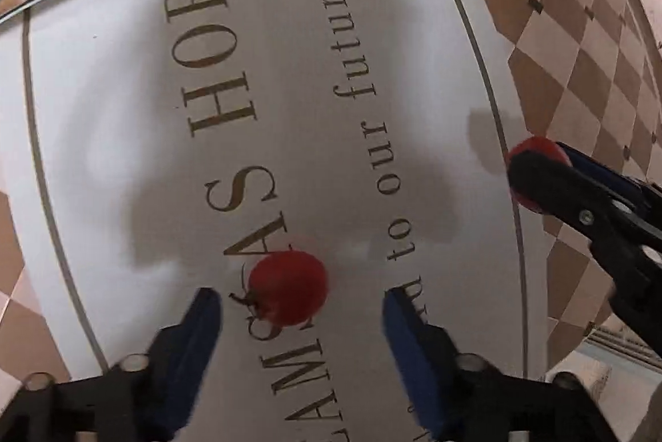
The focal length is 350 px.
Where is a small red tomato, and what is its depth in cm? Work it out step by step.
Pixel: (288, 283)
Edge pixels: (248, 288), (327, 288)
Size in the image = 327 - 248 = 79 px
Actual size ~ 3.0 cm
Distance = focal length * actual size / size in the image = 350 * 3.0 / 79 = 13.3 cm
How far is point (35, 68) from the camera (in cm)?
12.2
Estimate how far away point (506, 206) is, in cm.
16.9
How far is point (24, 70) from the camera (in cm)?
12.1
